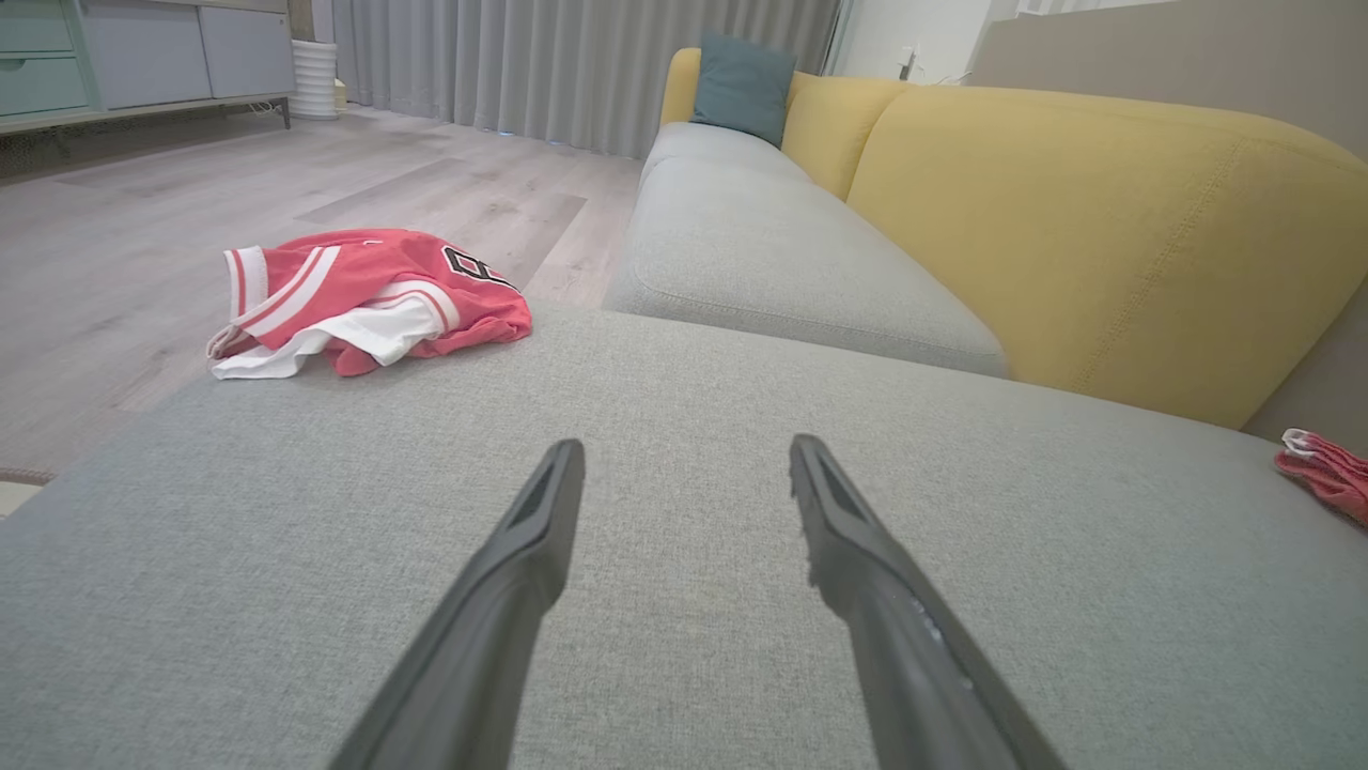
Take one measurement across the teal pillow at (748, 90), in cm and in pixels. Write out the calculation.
True size ≈ 43.8 cm
Opposite edges: (699, 79), (786, 99)
Size in the image = sqrt((786 - 699)^2 + (99 - 79)^2) = 89 px
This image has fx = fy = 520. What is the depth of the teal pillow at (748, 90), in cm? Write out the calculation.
Distance from the camera = focal length * true size / size in the image = 520 * 43.8 / 89 = 255.9 cm
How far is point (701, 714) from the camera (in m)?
0.193
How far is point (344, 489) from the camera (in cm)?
24.7
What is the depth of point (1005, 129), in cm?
89.5
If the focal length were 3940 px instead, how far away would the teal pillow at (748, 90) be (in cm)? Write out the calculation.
Distance from the camera = focal length * true size / size in the image = 3940 * 43.8 / 89 = 1939.0 cm
